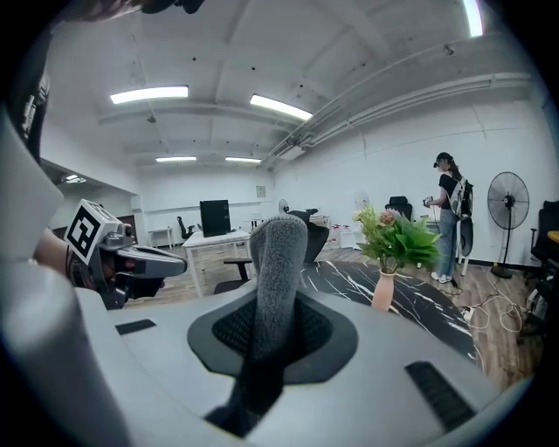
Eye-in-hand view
Q: Let me know whether the grey cloth located at (278,248) is farther from the camera than 0.22 ft.
A: Yes
Q: What's the range from the camera to the spot at (294,153)? Use a full sentence.
A: From where the picture was taken, the spot at (294,153) is about 13.1 ft away.
Q: what depth is the spot at (217,250) at
Use a full sentence.
A: The distance between the lens and the spot at (217,250) is 12.3 ft.
